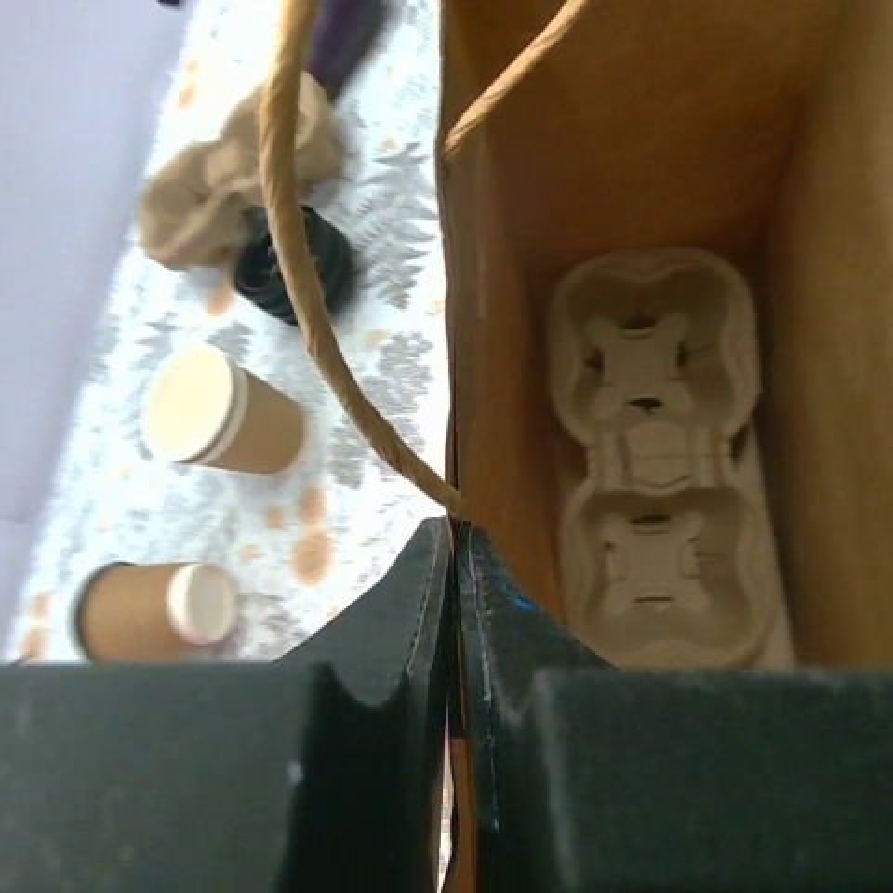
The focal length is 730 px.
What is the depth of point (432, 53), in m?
0.632
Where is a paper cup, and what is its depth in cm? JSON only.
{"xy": [213, 417], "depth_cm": 50.3}
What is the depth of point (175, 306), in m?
0.727
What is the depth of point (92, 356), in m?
0.779
